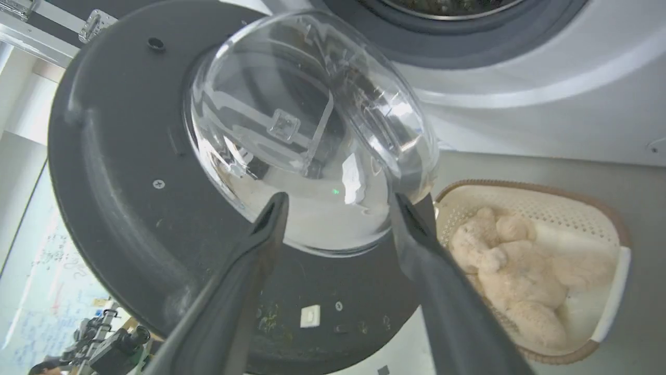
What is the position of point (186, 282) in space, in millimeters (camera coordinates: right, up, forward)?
(-91, -61, 158)

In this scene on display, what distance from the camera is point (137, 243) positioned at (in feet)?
0.505

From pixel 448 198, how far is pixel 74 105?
546mm

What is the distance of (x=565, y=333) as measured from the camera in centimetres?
32.2

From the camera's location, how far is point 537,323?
0.355m

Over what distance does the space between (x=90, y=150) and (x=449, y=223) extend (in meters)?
0.549

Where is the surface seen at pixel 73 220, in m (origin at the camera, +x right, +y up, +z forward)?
(-0.151, -0.021, 0.143)

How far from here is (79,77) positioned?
16.6 cm

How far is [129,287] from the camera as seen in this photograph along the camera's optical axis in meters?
0.147

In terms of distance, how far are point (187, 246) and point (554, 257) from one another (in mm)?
487

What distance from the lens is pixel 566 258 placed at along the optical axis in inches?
14.57

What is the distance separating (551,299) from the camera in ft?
1.200

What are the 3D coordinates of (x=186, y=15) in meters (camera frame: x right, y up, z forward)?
(-0.132, 0.152, 0.225)

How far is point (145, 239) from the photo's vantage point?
0.510 ft

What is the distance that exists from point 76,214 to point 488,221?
53.8cm

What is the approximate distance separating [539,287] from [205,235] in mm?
466

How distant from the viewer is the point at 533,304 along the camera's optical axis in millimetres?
377

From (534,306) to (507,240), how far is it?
0.337 ft
